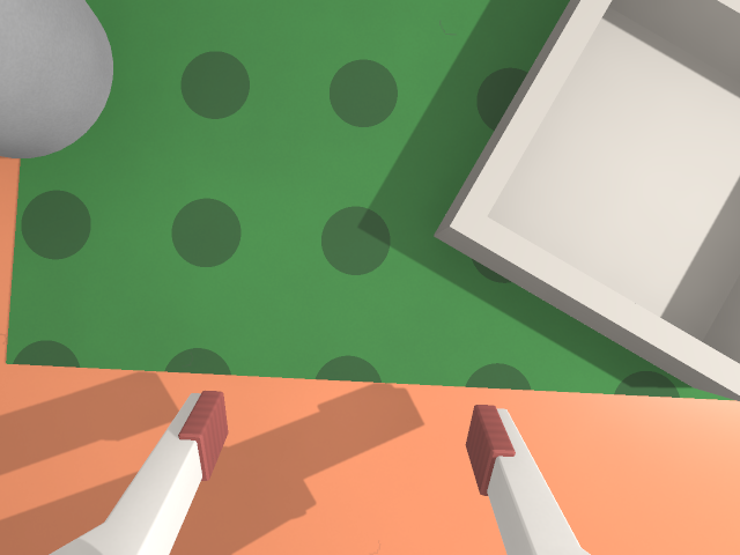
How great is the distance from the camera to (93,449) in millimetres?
119

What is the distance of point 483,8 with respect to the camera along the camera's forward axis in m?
0.129

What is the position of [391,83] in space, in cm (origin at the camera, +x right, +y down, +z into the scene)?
(0.7, -6.3, 12.6)

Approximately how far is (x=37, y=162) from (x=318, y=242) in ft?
0.307

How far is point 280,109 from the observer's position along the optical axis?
124mm

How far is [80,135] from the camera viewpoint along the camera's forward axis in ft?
0.394

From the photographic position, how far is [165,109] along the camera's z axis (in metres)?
0.122

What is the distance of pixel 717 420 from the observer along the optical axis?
0.131 meters

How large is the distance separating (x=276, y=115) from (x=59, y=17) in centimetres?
5.8

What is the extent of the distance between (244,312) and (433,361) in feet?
0.204

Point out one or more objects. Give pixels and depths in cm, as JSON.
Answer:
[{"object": "tray", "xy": [671, 183], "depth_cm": 12.8}]

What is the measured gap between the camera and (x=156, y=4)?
0.123 meters

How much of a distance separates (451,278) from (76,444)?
131 mm

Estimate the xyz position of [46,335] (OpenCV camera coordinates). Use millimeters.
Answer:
(-103, 19, 119)

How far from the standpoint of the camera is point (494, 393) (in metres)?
0.127

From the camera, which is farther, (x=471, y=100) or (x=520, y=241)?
(x=471, y=100)
